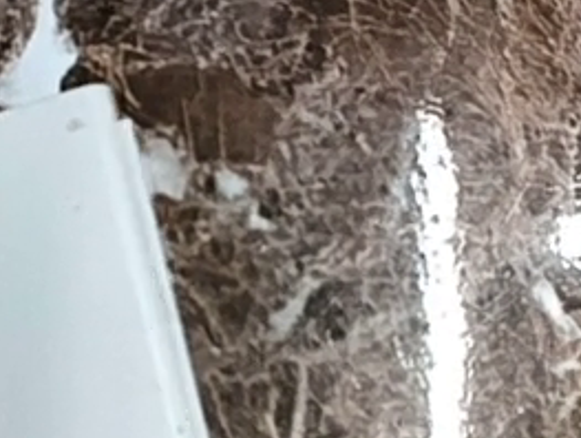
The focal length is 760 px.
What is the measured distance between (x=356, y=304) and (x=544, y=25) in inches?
2.52

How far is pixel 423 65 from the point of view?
130 millimetres

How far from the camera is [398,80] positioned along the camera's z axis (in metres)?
0.129

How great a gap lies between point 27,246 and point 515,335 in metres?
0.076

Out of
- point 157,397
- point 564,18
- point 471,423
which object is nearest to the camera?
point 157,397

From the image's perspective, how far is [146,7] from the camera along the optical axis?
5.05 inches

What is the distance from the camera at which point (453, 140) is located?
126 millimetres

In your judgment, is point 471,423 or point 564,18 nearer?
point 471,423

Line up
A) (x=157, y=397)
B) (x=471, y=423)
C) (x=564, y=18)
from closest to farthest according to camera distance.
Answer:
(x=157, y=397)
(x=471, y=423)
(x=564, y=18)

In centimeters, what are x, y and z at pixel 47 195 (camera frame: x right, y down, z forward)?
(-2.9, -0.3, 8.8)

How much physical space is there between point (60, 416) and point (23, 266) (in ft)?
0.061

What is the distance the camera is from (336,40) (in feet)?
0.425

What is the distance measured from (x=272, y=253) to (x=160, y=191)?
0.067 feet

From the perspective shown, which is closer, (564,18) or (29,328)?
(29,328)

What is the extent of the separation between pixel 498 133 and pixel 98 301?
76 mm

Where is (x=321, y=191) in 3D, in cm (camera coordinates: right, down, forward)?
(0.5, -0.4, 12.1)

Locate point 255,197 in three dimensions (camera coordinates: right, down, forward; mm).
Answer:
(-6, -3, 120)

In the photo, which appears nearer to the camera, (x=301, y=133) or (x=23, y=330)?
(x=23, y=330)

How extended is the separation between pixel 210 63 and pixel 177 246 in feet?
0.106

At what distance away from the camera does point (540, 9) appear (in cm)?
13.6

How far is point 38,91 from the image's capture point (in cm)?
12.2

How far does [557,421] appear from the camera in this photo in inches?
4.52

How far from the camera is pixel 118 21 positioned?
127 mm
